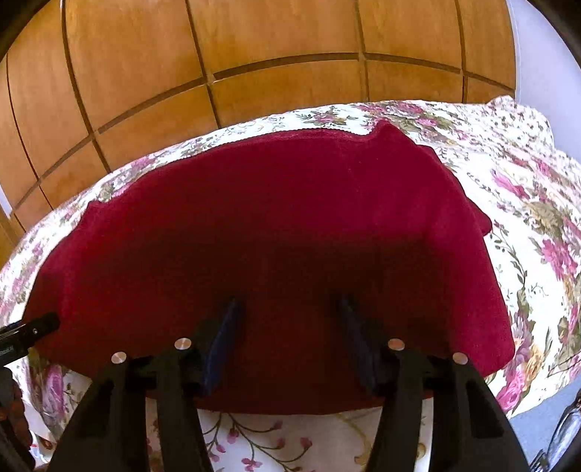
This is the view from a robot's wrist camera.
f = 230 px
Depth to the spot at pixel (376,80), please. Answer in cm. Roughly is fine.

47 cm

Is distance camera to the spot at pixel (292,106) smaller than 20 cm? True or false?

False

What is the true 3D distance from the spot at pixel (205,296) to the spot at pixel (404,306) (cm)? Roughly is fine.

11 cm

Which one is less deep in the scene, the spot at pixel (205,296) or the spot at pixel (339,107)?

The spot at pixel (205,296)

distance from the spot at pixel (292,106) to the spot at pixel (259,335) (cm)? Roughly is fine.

55 cm

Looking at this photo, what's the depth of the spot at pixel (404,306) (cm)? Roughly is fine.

10 cm

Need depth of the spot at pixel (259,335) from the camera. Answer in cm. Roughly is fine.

10 cm

